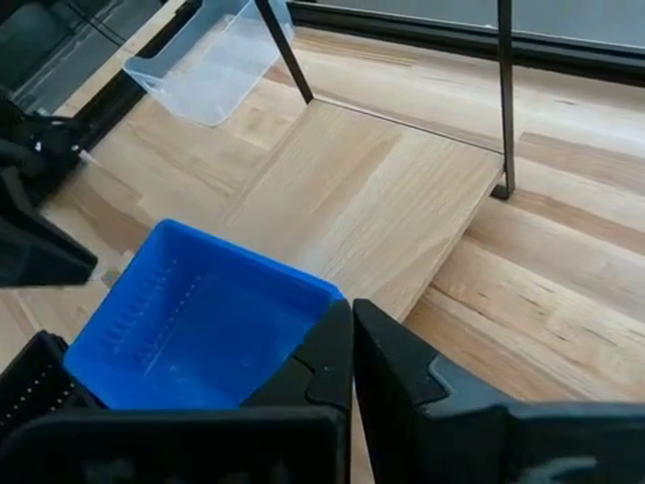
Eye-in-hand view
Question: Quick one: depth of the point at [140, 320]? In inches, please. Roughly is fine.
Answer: 13in

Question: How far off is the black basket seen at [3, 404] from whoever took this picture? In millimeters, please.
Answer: 294mm

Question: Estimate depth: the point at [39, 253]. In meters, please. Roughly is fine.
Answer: 0.22m

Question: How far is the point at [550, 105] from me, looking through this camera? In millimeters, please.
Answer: 379mm

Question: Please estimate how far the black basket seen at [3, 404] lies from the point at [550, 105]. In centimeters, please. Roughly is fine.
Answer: 48cm

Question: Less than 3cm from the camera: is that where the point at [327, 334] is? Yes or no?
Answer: No

